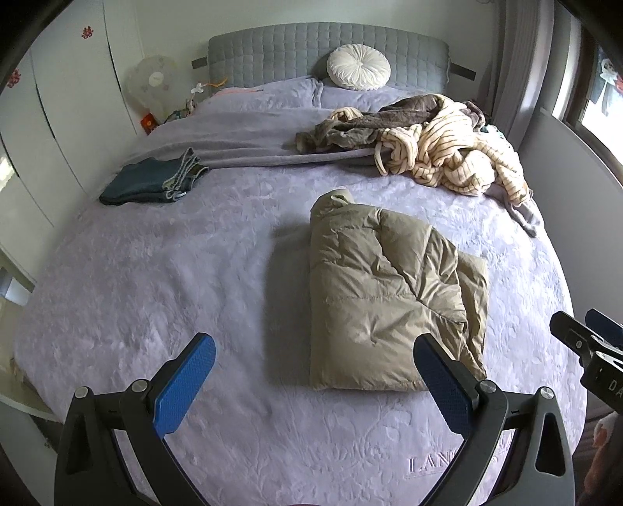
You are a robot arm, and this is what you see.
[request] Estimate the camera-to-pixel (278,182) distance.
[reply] 68.1 centimeters.
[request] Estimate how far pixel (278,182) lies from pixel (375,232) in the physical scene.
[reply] They're about 39.6 centimeters apart.
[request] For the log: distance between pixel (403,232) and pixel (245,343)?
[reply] About 33.8 centimeters.
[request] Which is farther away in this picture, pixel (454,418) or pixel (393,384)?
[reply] Looks like pixel (393,384).
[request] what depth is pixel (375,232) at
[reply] The camera is 39.9 centimeters from pixel (375,232).
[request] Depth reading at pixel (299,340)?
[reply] Around 41.6 centimeters.
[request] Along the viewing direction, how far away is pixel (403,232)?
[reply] Estimated at 38.1 centimeters.
